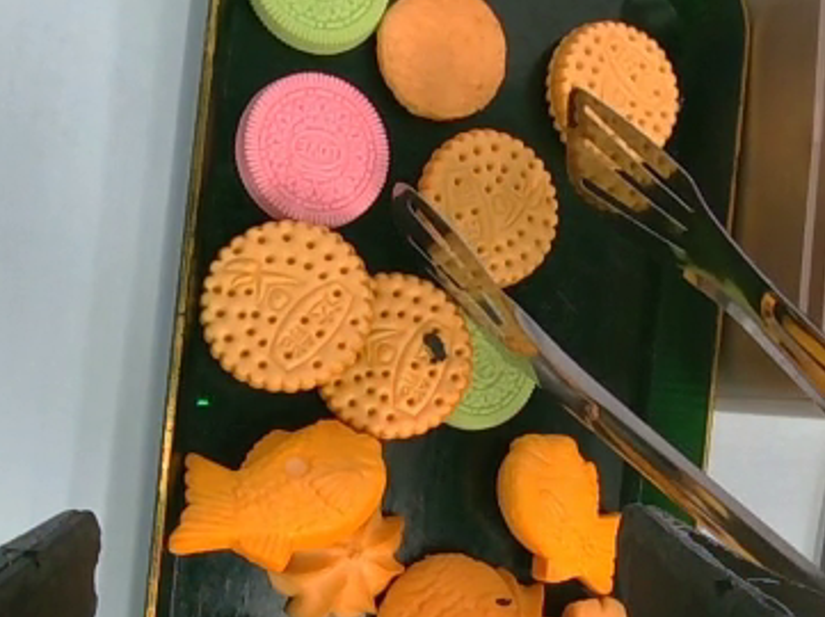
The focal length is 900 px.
Question: Judging by the image, which way, down or up, should the cookies go to reach the tray at pixel x=439, y=497?
Answer: Down

Question: Toward which side of the photo does the tray at pixel x=439, y=497 have to be moved to sit in line with the gripper?
Answer: Left

Question: what side of the cookies is the gripper on, horizontally speaking, in this image?
Answer: Left

